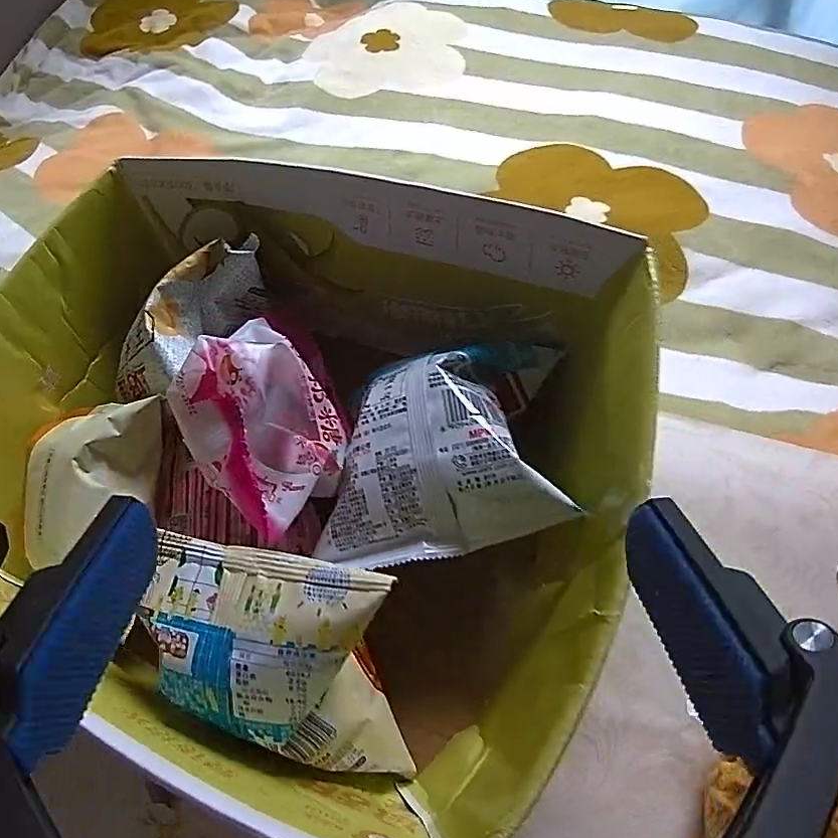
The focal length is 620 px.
If air were blown at the pink packet seen at (260, 424) from the outside inward toward the photo's middle, which way would the pink packet seen at (260, 424) be pushed, left or right? Answer in JSON.
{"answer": "right"}
If you faced the camera, which of your ears, left or right, would be farther from the pink packet seen at (260, 424)? Answer in JSON.
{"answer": "left"}
